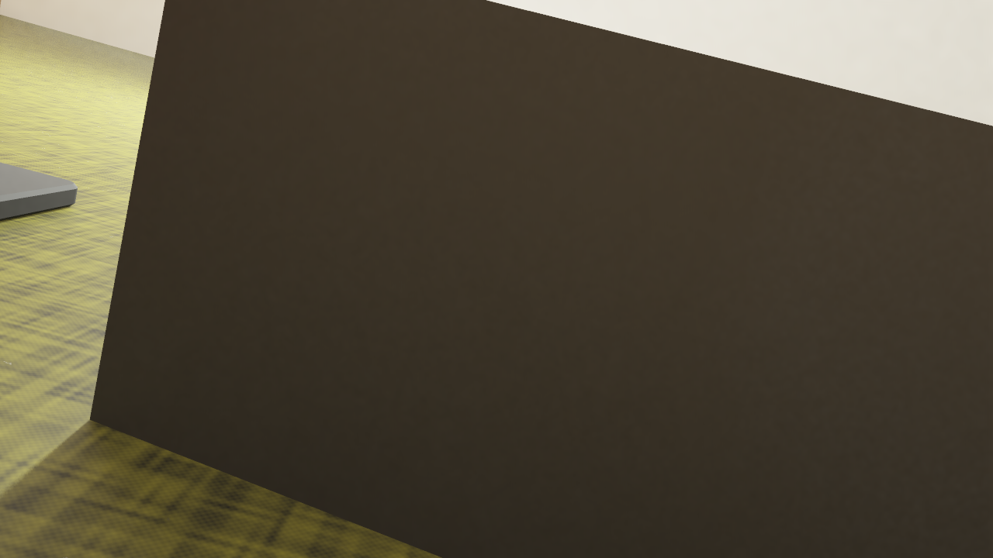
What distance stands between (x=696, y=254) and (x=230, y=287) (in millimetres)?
105

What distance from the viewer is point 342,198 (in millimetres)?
164

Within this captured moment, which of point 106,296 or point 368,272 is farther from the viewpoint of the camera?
point 106,296

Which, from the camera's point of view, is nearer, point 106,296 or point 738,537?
point 738,537

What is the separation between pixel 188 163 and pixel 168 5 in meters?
0.035

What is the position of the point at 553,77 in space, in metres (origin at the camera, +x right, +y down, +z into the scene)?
(0.012, -0.041, 0.150)

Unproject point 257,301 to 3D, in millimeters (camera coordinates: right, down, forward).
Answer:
(-55, 5, 171)

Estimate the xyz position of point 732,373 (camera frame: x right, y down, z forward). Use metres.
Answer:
(0.048, 0.019, 0.150)

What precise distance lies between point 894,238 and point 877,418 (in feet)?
0.116

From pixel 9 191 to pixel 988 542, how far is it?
14.90 inches

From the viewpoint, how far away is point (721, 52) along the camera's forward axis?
347.9cm

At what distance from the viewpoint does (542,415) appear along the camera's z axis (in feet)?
0.525

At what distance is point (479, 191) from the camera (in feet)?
0.514

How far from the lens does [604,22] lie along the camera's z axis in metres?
3.462

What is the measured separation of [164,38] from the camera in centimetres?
16.8

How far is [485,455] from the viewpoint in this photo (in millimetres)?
164

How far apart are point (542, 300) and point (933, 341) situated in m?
0.075

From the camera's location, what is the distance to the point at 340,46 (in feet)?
0.522

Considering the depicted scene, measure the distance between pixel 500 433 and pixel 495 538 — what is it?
2.4 centimetres

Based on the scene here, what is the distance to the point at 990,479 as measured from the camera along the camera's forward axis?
142 millimetres

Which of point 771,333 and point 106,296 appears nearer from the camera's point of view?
point 771,333
